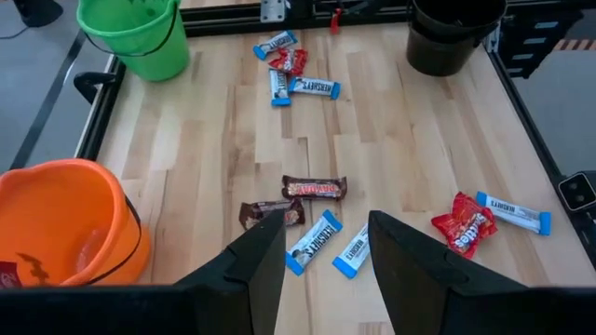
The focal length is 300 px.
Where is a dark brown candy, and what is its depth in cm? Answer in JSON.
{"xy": [301, 187], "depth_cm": 44.4}
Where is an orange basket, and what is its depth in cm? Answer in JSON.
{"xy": [75, 242], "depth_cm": 41.7}
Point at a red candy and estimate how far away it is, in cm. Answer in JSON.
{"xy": [291, 63], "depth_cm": 56.9}
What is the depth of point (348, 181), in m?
0.465
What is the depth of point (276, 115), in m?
0.533
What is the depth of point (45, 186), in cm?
35.9
